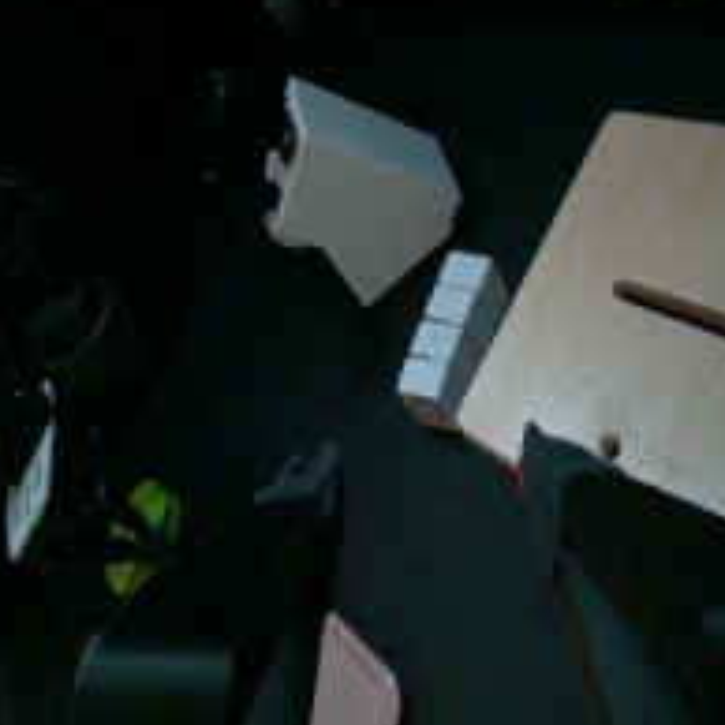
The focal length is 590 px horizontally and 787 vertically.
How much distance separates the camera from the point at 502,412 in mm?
269

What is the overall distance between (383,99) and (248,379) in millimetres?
255

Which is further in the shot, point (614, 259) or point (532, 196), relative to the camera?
point (532, 196)

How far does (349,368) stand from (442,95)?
0.720 ft

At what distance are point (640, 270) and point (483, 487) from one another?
6.02 inches

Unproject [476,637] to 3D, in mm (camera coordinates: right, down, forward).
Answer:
(66, 119, 332)

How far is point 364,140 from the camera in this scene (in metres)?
0.424

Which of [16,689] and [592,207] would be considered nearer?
[592,207]

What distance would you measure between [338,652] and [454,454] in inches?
4.87

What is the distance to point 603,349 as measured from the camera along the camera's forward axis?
251 millimetres

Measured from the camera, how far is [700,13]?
0.402m

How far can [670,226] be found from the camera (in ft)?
0.844

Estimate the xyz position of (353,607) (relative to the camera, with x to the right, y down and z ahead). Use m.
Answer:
(-0.006, 0.123, 0.392)

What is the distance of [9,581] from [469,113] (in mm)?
639

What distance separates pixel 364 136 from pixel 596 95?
17.9cm

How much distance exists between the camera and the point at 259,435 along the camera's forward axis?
519 millimetres

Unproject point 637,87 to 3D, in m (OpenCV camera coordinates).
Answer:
(0.200, -0.150, 0.417)

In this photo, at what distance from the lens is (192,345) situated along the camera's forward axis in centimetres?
65.2

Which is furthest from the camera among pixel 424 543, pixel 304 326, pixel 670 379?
pixel 304 326

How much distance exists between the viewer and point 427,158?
45.8cm

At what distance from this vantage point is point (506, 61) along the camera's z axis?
51.7 cm

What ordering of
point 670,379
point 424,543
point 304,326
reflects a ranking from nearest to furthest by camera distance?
point 670,379, point 424,543, point 304,326

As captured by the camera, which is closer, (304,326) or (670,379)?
(670,379)
